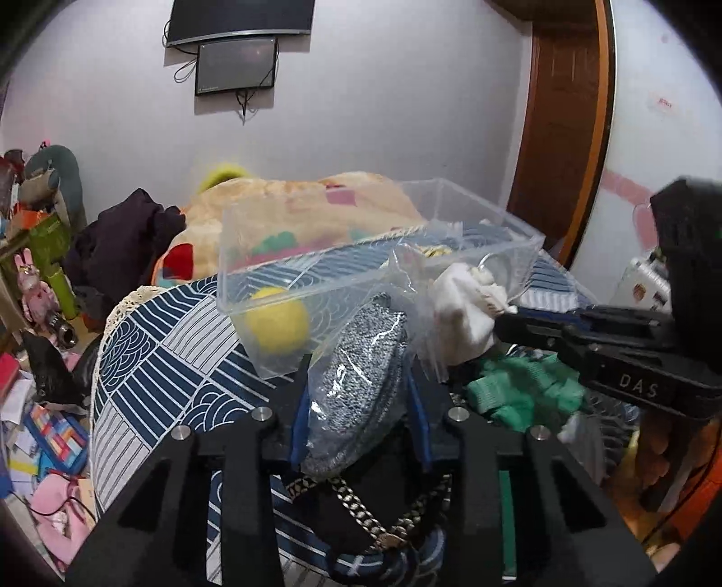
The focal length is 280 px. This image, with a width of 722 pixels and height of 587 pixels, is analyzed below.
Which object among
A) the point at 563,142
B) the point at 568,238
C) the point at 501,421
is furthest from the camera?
the point at 563,142

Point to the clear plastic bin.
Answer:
(456, 253)

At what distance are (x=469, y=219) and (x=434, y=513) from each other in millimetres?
282

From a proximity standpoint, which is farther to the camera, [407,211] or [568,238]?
[568,238]

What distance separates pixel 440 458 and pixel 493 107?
7.699 ft

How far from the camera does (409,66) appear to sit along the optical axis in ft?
4.08

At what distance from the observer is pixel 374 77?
123.2cm

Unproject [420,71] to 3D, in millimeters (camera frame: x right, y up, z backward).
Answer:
(363, 1364, -1285)

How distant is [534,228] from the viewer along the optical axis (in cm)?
189.0

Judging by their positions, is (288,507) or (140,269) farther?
(140,269)

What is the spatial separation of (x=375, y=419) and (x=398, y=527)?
0.182ft

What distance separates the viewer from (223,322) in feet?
0.74

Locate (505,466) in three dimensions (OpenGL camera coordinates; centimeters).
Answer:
(4.3, -5.3, -6.3)

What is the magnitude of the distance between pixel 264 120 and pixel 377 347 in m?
1.49

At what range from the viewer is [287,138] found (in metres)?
1.29

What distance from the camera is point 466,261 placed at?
18.0 centimetres

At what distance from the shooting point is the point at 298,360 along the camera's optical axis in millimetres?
183

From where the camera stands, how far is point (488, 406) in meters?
0.15
